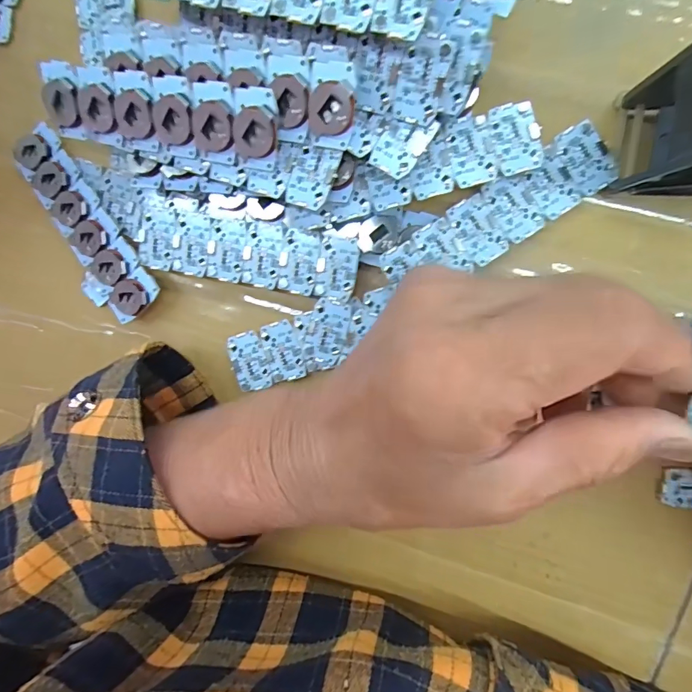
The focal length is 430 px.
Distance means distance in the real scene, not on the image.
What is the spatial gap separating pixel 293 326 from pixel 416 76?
0.118 m

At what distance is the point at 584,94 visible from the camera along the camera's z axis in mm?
186

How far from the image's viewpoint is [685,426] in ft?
0.400

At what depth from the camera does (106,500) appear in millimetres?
157

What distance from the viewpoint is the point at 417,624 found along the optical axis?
0.679ft

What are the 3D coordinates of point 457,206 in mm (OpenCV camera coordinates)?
(50, -63, 192)

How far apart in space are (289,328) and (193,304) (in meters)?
0.054

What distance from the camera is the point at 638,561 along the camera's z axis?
0.662 feet

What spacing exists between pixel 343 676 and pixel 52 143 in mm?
273

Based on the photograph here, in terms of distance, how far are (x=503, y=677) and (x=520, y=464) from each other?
0.109 metres

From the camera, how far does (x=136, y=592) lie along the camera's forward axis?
7.05 inches

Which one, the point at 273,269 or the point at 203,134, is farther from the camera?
the point at 273,269

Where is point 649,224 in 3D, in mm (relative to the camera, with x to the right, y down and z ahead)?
(135, -54, 189)

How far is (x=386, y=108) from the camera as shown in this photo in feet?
0.567

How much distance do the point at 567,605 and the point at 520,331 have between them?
0.184 m

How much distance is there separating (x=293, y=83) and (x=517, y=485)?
6.37 inches

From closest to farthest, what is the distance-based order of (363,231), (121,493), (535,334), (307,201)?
(535,334) → (121,493) → (307,201) → (363,231)

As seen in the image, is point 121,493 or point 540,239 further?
point 540,239

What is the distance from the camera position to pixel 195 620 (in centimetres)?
20.3

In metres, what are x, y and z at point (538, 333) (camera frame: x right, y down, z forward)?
(0.045, -0.003, 0.100)

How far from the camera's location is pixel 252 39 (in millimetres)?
165

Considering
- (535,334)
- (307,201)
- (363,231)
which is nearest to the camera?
(535,334)

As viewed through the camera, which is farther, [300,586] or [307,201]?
[300,586]
